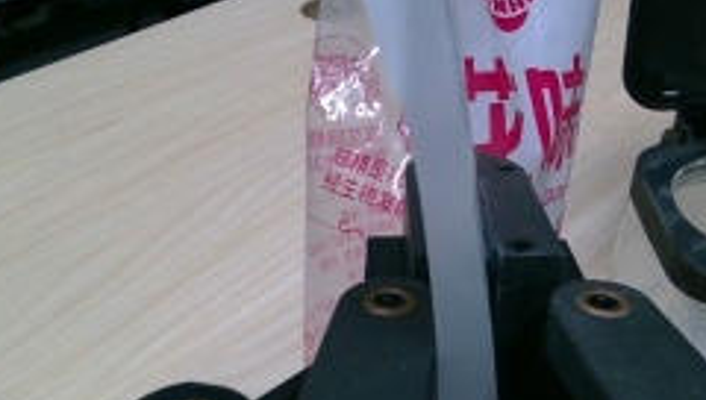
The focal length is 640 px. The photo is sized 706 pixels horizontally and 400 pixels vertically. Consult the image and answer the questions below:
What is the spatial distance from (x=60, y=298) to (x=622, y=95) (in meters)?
0.359

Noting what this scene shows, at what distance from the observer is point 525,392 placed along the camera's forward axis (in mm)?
81

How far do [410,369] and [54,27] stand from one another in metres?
2.232

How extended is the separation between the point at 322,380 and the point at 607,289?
0.036 meters

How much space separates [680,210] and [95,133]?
36.2 centimetres

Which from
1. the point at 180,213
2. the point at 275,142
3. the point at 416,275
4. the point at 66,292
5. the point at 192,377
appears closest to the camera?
the point at 416,275

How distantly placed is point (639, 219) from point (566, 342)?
190 mm

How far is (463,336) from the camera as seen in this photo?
74 mm

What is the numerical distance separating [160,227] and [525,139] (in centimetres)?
26.7

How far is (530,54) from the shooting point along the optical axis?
13.2 cm

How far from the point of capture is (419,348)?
2.69 inches

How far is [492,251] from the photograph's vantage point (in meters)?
0.081

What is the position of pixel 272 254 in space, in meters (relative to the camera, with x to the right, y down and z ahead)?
(-0.041, 0.028, 0.338)

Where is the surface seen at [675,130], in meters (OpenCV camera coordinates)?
(0.135, -0.029, 0.255)

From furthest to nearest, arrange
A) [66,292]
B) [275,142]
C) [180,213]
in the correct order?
[275,142]
[180,213]
[66,292]

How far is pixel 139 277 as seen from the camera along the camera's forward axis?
1.097 ft

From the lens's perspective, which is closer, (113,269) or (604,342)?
(604,342)

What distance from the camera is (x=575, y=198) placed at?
0.346 m

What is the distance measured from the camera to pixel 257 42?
0.518m

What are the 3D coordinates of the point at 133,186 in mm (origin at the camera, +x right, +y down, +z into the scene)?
(-128, -8, 391)

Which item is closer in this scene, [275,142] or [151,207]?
[151,207]

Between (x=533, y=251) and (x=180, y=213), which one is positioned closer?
(x=533, y=251)

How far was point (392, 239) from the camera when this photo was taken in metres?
0.103
